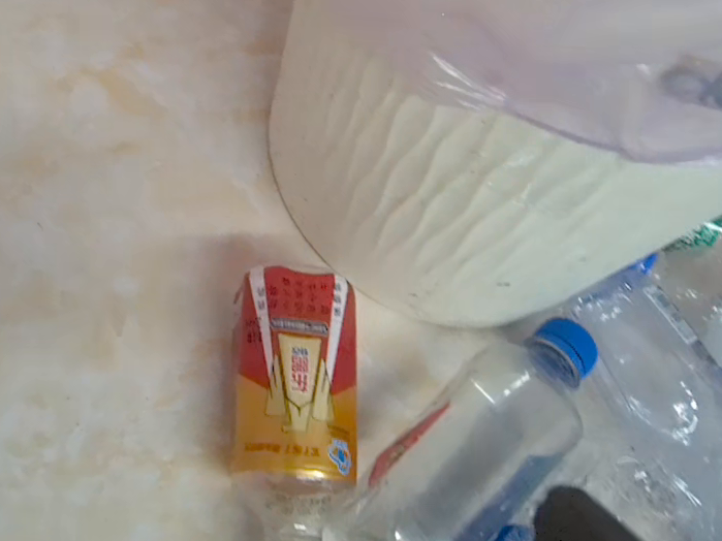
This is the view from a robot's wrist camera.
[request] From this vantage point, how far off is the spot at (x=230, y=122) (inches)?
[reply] 17.2 in.
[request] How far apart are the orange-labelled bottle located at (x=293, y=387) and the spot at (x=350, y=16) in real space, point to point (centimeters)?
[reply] 15.9 cm.
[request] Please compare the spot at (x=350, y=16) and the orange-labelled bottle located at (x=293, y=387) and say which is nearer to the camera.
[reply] The spot at (x=350, y=16).
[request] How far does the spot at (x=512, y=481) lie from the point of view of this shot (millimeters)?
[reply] 356 mm.
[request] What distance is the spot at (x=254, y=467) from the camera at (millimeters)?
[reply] 323 mm.
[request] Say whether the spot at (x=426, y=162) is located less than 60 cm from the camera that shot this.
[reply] Yes.
